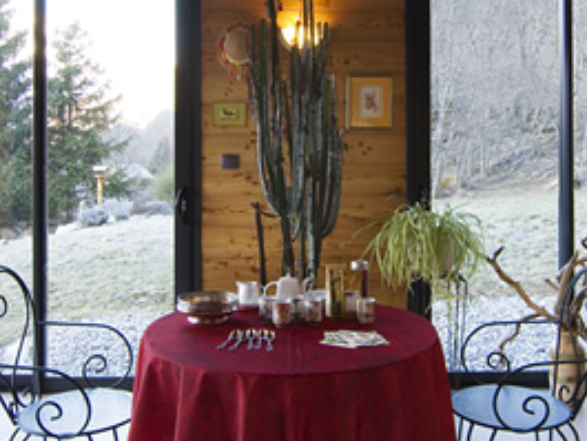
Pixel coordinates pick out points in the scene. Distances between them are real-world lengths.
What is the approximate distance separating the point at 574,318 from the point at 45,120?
2.87 metres

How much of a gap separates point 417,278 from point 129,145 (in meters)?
1.72

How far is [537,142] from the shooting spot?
383 cm

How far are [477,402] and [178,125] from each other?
2.15m

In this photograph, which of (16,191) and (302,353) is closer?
(302,353)

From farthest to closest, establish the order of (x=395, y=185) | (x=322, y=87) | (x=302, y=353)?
(x=395, y=185) → (x=322, y=87) → (x=302, y=353)

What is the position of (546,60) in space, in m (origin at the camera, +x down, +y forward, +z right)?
(-0.89, 3.79, 1.41)

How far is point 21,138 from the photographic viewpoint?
3.92 meters

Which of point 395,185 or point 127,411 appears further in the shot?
point 395,185

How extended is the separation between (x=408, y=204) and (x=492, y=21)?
44.2 inches

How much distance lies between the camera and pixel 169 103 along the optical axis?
3848 mm

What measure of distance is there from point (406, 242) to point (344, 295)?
85cm

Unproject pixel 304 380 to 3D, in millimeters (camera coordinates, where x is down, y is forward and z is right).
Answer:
(428, 1974, 34)

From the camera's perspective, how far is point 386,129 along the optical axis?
375cm

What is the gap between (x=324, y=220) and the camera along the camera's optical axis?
9.26 ft

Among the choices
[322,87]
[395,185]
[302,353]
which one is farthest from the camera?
[395,185]

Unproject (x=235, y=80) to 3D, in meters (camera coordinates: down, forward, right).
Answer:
(-0.75, 3.73, -0.30)

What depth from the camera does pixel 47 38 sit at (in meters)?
3.85

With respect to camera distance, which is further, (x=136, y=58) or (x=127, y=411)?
(x=136, y=58)

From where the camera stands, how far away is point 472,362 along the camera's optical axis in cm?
399

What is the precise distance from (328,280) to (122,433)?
1.42m

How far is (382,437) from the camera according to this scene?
80.2 inches

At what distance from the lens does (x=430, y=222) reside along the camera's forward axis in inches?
134
